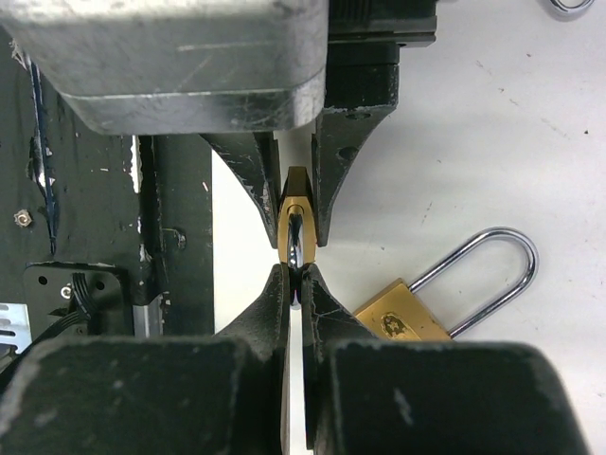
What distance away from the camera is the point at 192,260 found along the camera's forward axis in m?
0.257

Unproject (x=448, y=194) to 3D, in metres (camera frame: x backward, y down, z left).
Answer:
(-0.211, -0.019, -0.083)

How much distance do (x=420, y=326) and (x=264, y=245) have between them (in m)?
0.105

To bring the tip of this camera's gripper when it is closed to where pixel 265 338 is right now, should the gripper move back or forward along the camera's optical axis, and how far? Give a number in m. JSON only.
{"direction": "back", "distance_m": 0.073}

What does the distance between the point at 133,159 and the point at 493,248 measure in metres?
0.223

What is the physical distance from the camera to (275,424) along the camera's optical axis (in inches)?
2.43

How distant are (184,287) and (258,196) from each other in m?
0.131

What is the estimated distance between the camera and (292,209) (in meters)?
0.162

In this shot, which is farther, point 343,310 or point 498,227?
point 498,227

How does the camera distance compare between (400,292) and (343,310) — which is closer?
(343,310)

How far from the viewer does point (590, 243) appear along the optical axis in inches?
8.24

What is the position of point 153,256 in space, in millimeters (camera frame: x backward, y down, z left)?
(-251, 19, 101)

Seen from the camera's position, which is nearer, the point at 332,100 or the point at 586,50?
the point at 332,100

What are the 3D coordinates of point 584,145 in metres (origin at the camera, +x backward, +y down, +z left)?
(-0.198, -0.045, -0.152)

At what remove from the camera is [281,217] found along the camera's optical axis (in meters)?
0.165

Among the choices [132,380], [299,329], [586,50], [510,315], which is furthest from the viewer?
[510,315]

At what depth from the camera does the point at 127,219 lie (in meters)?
0.234

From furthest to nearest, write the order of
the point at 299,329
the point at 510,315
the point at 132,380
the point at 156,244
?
the point at 156,244
the point at 510,315
the point at 299,329
the point at 132,380

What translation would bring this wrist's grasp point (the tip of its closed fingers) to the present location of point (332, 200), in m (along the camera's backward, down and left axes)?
(-0.019, -0.030, -0.015)

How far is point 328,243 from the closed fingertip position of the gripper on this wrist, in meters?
0.079

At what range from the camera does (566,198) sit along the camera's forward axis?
0.672 feet

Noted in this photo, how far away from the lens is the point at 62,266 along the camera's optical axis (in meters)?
0.237

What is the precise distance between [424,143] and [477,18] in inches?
2.64

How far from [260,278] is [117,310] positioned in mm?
97

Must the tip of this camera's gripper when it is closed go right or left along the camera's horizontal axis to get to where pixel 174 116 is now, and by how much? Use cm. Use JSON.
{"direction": "left", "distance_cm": 1.8}

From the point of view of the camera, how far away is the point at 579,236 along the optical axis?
0.686 ft

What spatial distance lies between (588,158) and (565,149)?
0.013 metres
